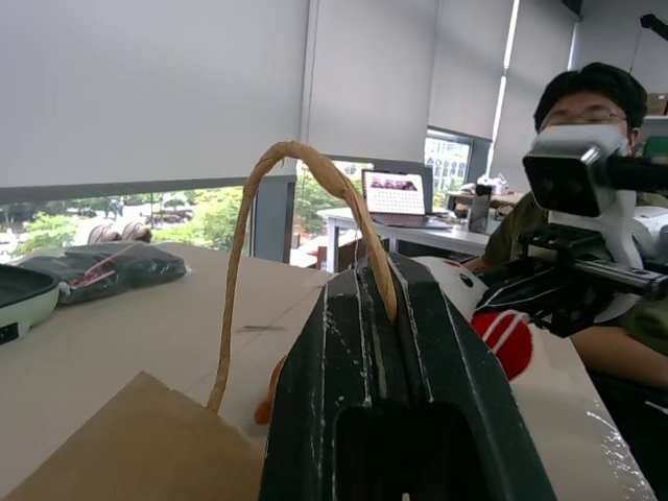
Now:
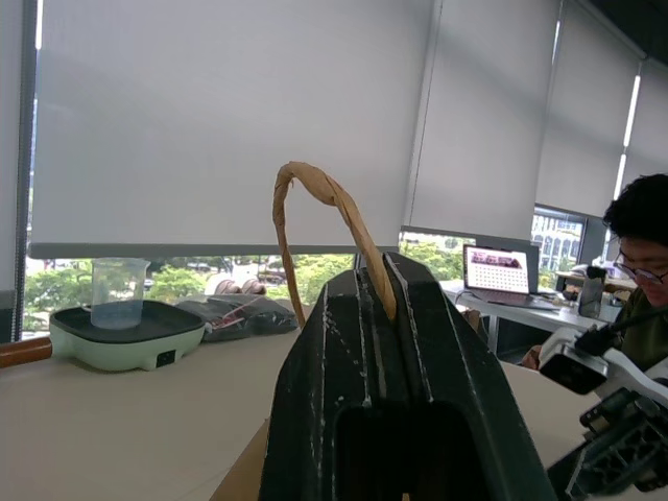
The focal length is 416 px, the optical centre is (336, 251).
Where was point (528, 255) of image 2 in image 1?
[423, 177]
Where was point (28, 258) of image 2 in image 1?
out of view
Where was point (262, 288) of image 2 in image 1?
[147, 231]
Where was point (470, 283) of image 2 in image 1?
[369, 209]
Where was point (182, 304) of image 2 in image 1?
[27, 262]
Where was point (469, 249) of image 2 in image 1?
[367, 175]
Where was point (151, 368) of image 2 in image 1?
out of view
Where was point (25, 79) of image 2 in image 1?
out of view
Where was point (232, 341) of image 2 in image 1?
[102, 300]
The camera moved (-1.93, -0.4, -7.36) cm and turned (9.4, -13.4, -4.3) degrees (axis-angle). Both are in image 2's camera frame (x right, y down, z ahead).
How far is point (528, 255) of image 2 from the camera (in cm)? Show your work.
Same point in image 1: (423, 177)
Lens distortion: small
Without the rotation = (423, 177) rotated by (-9.4, 13.4, 4.3) degrees = (533, 254)
Shift in x = 533 − 528 = 5 px, too small to triangulate
Estimated depth ≈ 163.3 cm
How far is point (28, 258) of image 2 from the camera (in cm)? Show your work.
Same point in image 1: out of view, so can't triangulate
Estimated depth ≈ 71.4 cm
